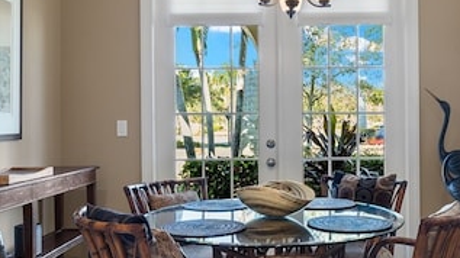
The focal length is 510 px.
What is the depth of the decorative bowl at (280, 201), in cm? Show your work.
Opposite edges: (236, 196), (315, 196)
True size ≈ 36.6 cm
Apparent size = 315 − 236 = 79 px
Depth = focal length × true size / apparent size = 510 × 36.6 / 79 = 236.3 cm
